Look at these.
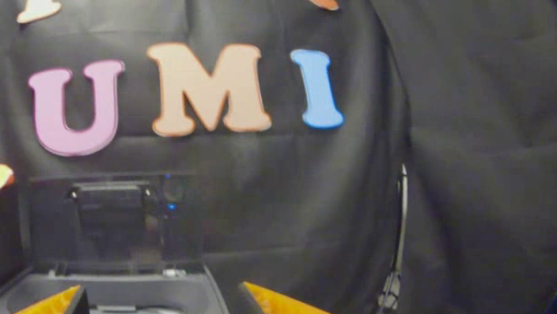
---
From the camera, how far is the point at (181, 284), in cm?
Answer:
46.2cm
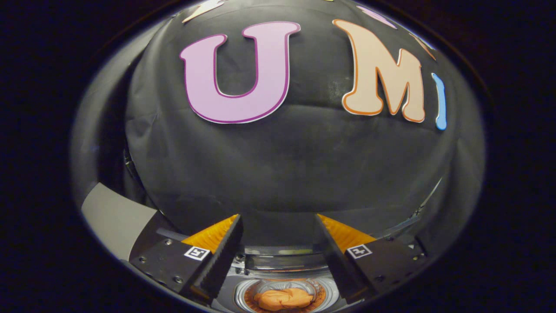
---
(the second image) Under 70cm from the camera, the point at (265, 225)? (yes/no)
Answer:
yes
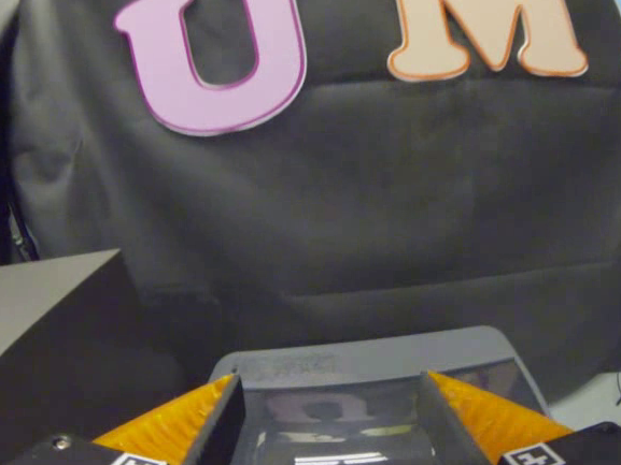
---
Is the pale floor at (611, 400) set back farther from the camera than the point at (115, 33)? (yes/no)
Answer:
yes
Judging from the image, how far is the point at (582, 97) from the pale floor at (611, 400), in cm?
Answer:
99.0cm
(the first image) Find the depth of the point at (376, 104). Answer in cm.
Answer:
102.4cm
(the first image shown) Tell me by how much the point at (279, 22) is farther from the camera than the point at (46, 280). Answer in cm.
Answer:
55.4cm
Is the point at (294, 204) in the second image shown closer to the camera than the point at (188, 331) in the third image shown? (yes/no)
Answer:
yes
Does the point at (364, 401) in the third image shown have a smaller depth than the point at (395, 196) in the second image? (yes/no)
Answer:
yes
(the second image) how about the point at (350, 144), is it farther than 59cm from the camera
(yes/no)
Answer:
no
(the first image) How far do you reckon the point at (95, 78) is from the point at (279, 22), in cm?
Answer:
63.0cm
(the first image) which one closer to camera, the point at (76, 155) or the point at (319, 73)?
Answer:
the point at (76, 155)
